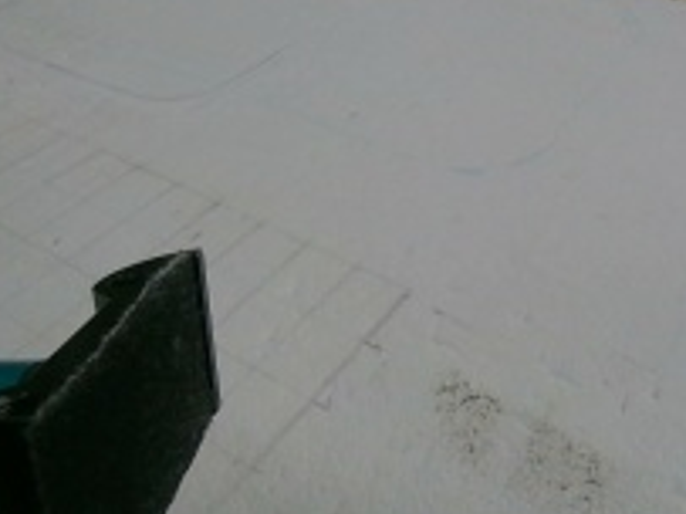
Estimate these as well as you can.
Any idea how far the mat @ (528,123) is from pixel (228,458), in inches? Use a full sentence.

Measured point to point, the mat @ (528,123) and pixel (228,458) are 7.0 inches apart.

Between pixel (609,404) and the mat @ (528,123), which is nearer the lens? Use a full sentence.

Weighing the mat @ (528,123) against pixel (609,404) for camera distance, the nearer is pixel (609,404).

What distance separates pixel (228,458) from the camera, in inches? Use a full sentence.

From the lens, pixel (228,458) is about 7.3 inches away.

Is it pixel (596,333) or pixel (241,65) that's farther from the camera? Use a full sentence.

In terms of distance to the camera, between pixel (596,333) and pixel (241,65) the larger belongs to pixel (241,65).

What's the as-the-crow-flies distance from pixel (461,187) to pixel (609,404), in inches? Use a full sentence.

Going straight from pixel (461,187) to pixel (609,404) covers 3.9 inches.

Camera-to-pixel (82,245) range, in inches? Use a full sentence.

Judging by eye, pixel (82,245) is 9.7 inches from the camera.

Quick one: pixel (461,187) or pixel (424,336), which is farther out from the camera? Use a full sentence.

When pixel (424,336) and pixel (461,187) are compared by camera distance, the farther is pixel (461,187).

